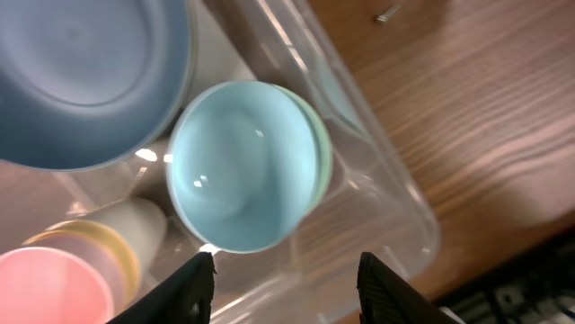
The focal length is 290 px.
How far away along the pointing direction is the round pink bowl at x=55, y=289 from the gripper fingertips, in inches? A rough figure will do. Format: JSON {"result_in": 2}
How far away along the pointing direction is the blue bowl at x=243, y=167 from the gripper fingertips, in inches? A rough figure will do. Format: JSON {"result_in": 5}
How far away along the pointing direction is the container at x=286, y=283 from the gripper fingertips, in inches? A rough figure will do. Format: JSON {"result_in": 6}
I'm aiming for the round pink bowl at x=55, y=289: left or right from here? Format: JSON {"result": "left"}
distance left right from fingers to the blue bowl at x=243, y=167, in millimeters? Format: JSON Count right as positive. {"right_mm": -36}
